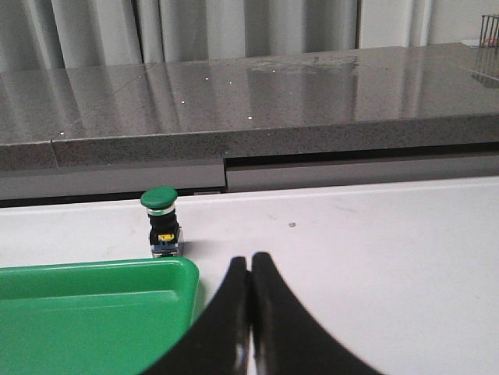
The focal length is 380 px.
lateral correction for the green button seen at (160, 197) (mm; use signs: + is right) = -95
the green button seen at (160, 197) forward offset from the gripper tips along the approach axis (mm) = 268
